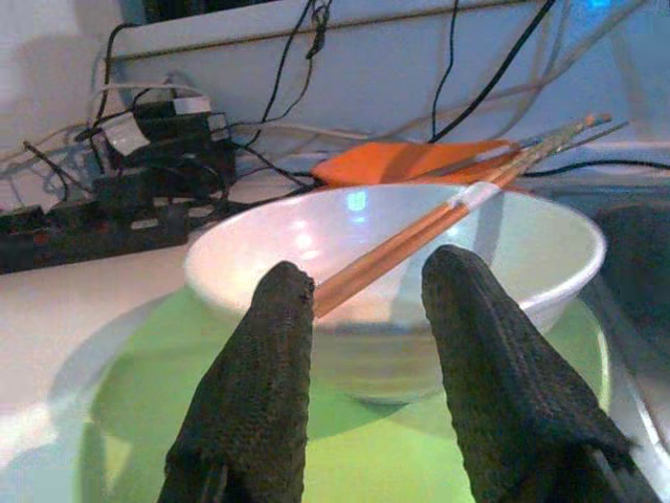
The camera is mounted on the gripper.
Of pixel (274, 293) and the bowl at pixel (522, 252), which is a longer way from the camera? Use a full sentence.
Of pixel (274, 293) and the bowl at pixel (522, 252), the one farther from the camera is the bowl at pixel (522, 252).
